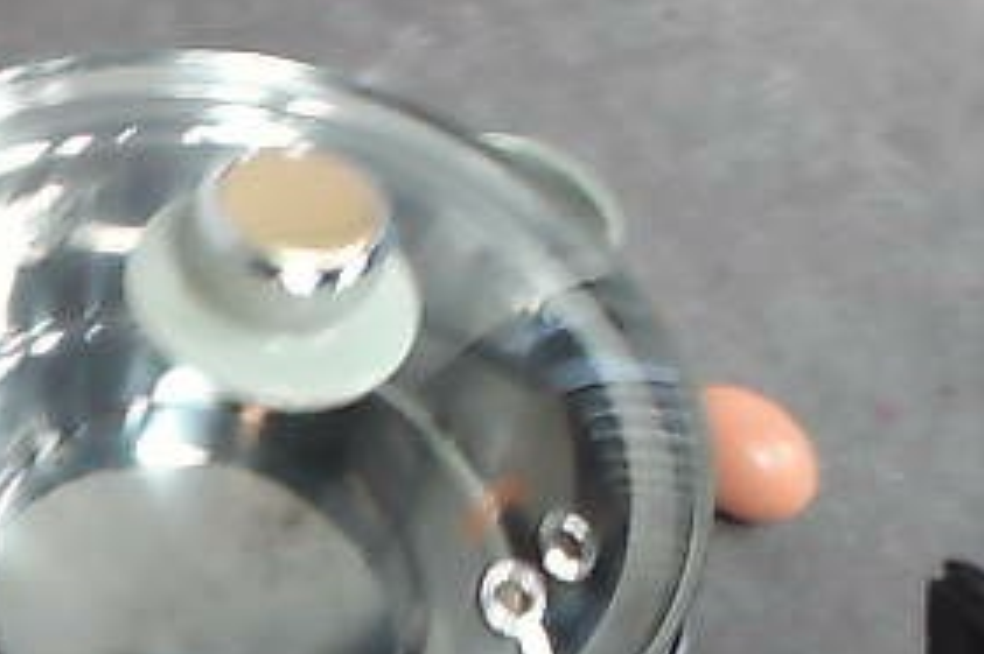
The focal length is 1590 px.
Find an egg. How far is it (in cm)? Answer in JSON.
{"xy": [765, 456], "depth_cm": 56.8}
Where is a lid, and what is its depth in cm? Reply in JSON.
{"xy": [327, 536], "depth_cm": 51.3}
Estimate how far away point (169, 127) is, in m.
0.46
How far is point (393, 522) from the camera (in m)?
0.51
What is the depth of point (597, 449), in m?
0.44
